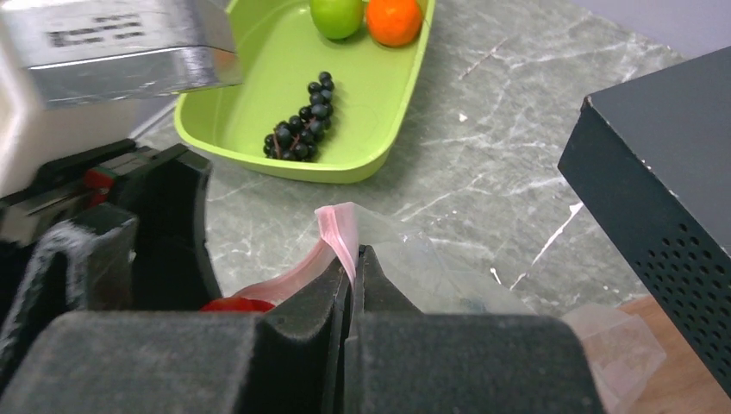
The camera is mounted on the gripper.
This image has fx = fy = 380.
How far away from the viewer does the point at <679, 72> sit?
Options: 14.0cm | 35.8cm | 8.8cm | 22.4cm
Answer: 14.0cm
In terms of distance from the camera, does the point at <217, 28> exceed the point at <314, 96>?
Options: No | Yes
Answer: No
Depth to the point at <316, 297>, please.
Options: 9.1cm | 5.4cm | 15.4cm
Answer: 9.1cm
Estimate depth: the point at <327, 132>.
Options: 35.5cm | 50.1cm
Answer: 50.1cm
